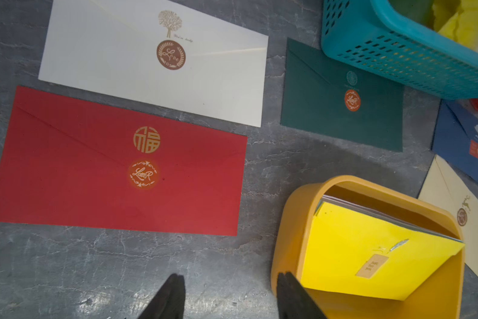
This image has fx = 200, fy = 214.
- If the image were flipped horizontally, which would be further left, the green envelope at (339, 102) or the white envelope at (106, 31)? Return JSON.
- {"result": "the green envelope"}
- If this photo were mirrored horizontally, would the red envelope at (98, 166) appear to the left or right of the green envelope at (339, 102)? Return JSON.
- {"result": "right"}
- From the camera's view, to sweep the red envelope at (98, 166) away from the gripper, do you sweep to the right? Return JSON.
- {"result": "no"}
